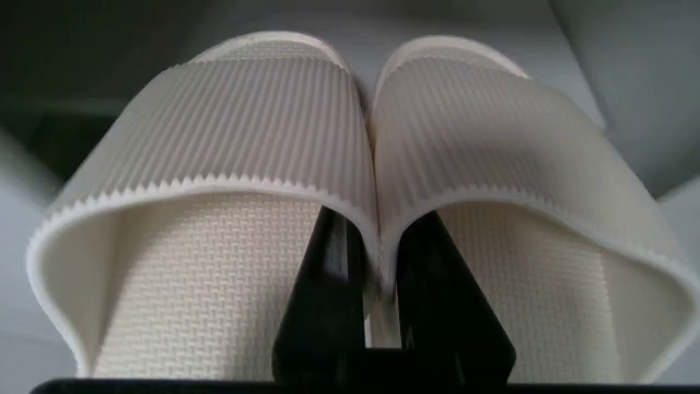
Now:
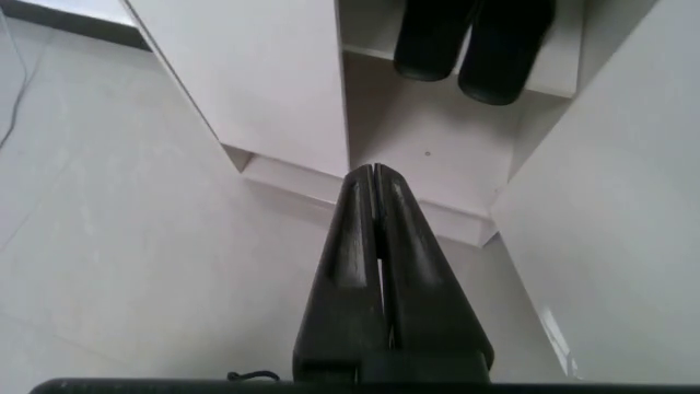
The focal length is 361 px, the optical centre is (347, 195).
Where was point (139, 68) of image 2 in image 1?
out of view
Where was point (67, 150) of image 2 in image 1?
out of view
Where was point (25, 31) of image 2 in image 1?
out of view
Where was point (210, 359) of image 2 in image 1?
out of view
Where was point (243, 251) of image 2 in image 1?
out of view
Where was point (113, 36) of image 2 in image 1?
out of view
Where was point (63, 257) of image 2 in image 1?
out of view
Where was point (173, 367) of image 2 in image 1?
out of view
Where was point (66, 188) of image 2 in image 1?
out of view
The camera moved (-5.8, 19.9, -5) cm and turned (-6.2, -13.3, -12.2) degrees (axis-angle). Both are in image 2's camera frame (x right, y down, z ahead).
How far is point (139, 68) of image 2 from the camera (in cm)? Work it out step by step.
In image 1: out of view, so can't triangulate
Estimated depth ≈ 101.1 cm
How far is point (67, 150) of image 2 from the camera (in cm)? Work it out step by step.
In image 1: out of view, so can't triangulate
Estimated depth ≈ 93.1 cm
